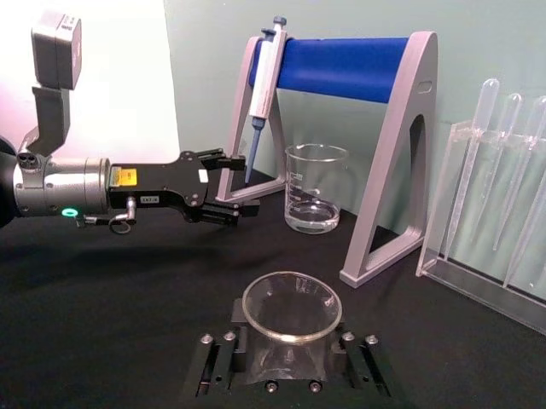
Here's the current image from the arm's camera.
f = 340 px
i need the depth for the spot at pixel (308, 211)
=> 0.50 m
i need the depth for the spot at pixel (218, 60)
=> 0.80 m
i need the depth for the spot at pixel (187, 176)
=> 0.35 m
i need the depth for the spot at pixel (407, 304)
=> 0.37 m
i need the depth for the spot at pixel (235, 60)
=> 0.74 m
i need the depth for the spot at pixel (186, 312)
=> 0.35 m
